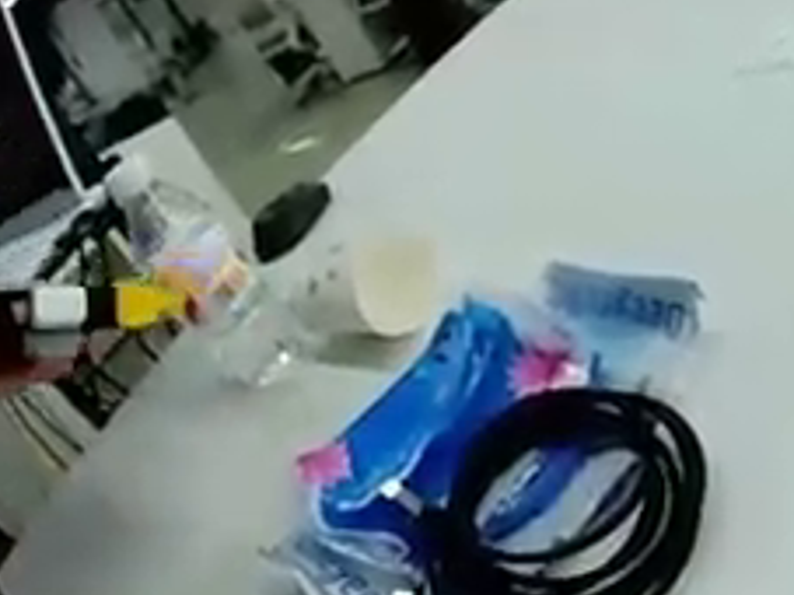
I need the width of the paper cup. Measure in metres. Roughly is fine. roughly 0.06 meters
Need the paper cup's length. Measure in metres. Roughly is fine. It's about 0.08 meters long.
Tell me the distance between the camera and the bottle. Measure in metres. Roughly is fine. Maybe 0.43 meters.
